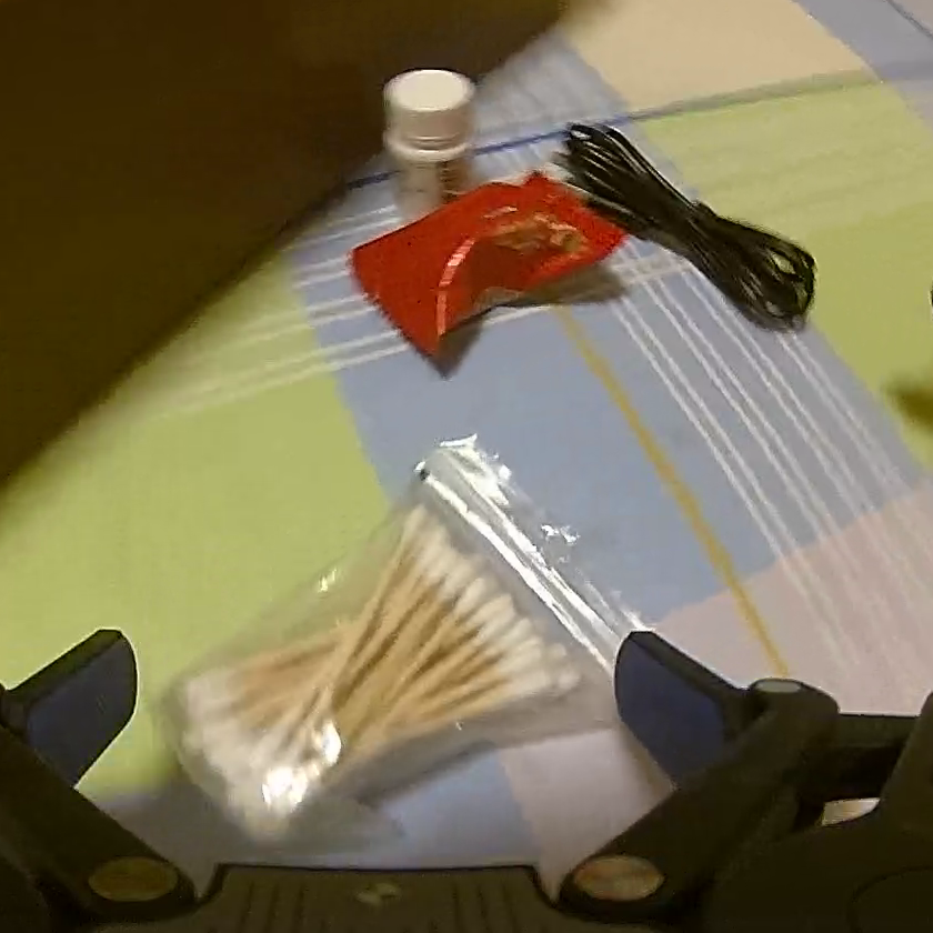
The real width of the red packet is roughly 0.033m.
In this image, the depth of the red packet is roughly 0.219m.
In camera coordinates, the white pill bottle has a depth of 0.230m.
